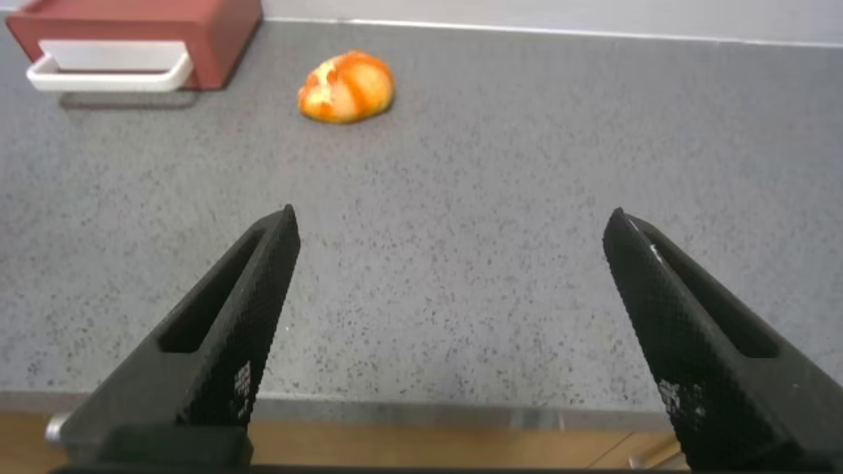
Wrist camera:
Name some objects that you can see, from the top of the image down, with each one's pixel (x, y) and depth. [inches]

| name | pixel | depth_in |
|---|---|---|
| red box with white handle | [71, 45] | 17.5 |
| orange bread roll | [352, 86] | 17.4 |
| wooden cabinet | [308, 454] | 11.9 |

